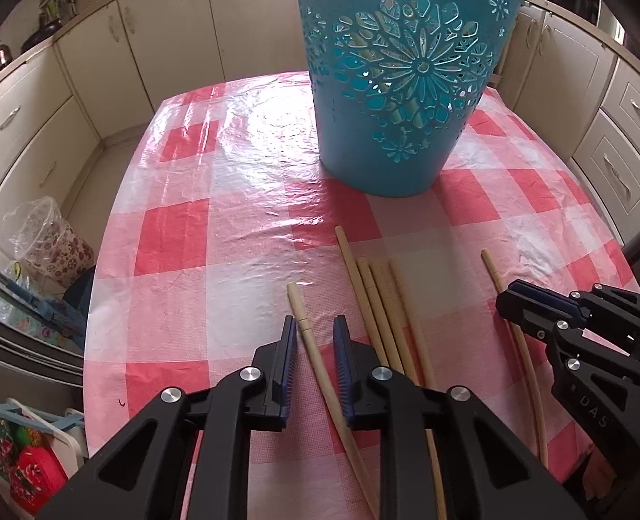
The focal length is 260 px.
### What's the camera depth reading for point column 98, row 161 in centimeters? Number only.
87.8

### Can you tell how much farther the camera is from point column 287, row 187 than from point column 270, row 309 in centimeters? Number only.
4.3

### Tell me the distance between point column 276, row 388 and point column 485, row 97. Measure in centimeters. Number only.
44.9

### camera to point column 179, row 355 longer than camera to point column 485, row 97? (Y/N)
N

